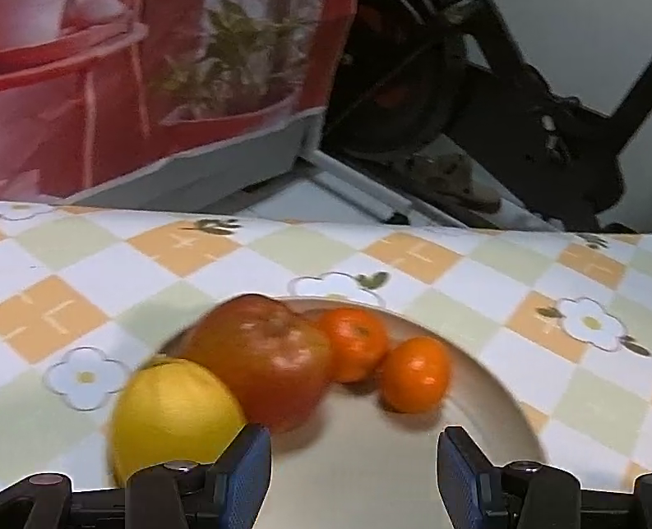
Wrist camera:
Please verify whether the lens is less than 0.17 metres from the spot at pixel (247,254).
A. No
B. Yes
A
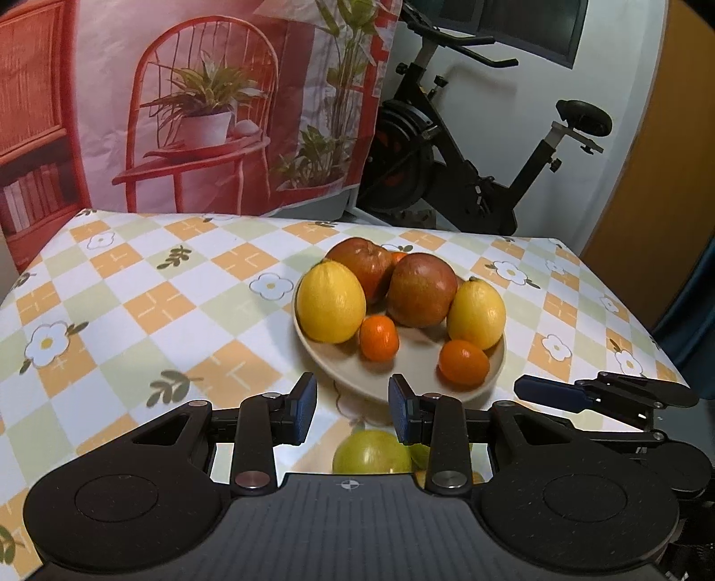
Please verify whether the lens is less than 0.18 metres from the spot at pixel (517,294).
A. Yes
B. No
B
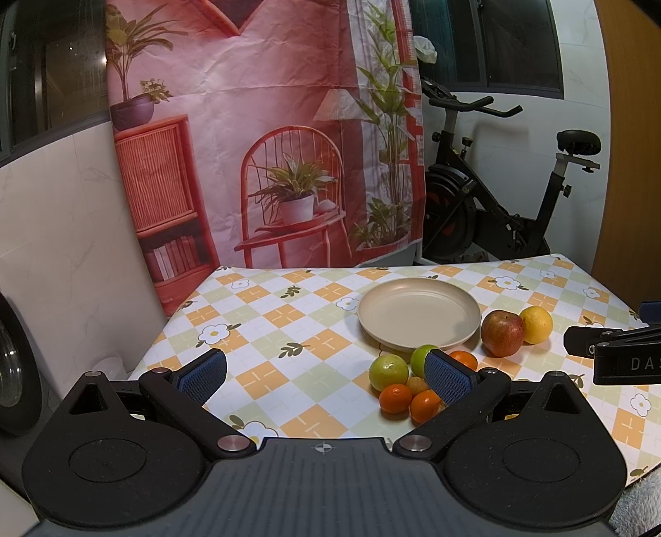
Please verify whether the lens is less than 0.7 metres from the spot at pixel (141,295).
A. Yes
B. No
B
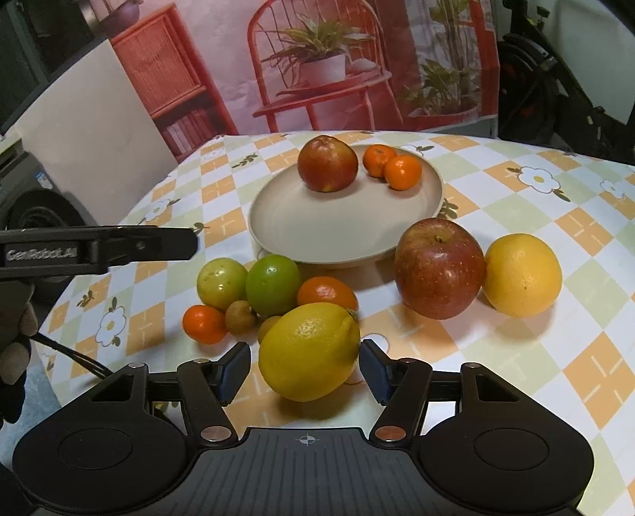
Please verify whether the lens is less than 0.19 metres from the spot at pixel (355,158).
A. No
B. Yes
A
